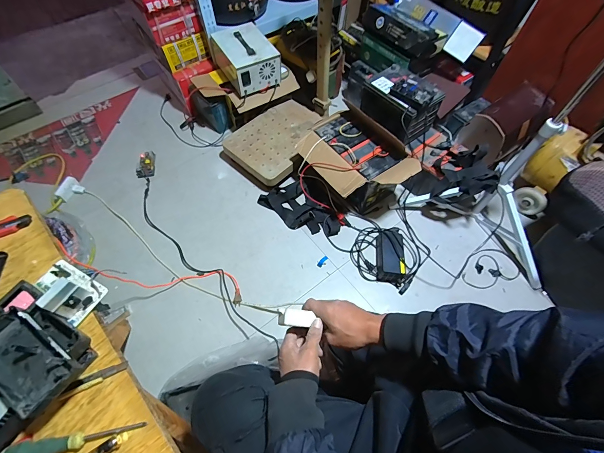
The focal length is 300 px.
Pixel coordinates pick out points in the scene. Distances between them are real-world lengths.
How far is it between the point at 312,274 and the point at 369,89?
693mm

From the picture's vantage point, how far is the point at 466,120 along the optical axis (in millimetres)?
1238

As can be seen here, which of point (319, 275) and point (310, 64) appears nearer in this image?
point (319, 275)

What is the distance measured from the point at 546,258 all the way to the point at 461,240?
0.814 feet

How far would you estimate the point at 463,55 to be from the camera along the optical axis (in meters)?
1.128

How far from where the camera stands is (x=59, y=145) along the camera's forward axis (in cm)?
134.7

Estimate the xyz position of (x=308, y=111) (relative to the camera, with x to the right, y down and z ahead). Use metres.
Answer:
(0.031, -0.518, 1.344)

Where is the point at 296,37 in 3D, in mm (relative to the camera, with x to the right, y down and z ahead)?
(-23, -812, 1282)

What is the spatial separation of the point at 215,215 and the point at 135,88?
3.127 feet

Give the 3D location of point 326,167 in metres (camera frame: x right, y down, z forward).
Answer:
(0.088, -0.209, 1.057)

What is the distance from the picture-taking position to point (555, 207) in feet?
2.979

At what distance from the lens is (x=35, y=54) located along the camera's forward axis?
2051 mm

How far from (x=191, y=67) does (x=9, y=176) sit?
2.936ft

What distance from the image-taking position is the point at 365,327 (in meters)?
0.493

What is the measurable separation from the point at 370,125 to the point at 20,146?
1554mm

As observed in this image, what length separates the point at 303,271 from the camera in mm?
1058

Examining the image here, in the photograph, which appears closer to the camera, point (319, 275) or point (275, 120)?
point (319, 275)

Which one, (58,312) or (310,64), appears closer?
(58,312)

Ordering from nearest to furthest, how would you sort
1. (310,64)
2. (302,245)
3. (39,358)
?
(39,358) < (302,245) < (310,64)

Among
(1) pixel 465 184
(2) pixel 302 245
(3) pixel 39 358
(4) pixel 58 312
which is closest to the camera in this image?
(3) pixel 39 358

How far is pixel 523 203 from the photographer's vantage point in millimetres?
1150

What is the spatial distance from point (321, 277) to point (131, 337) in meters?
0.640

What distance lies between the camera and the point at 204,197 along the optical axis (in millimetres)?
1199
